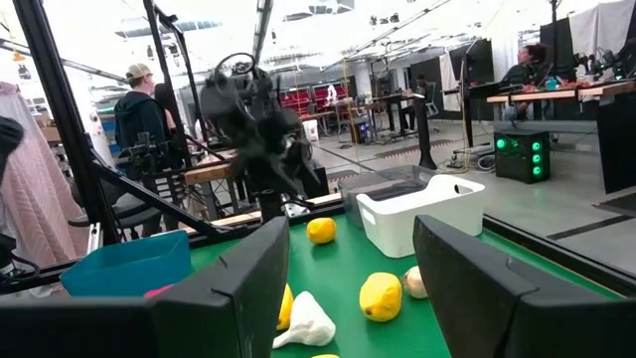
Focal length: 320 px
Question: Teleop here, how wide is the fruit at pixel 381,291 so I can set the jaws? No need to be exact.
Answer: 5 centimeters.

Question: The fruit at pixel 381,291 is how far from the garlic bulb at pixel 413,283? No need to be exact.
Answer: 6 centimeters.

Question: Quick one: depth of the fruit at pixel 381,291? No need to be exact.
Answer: 38 centimeters.

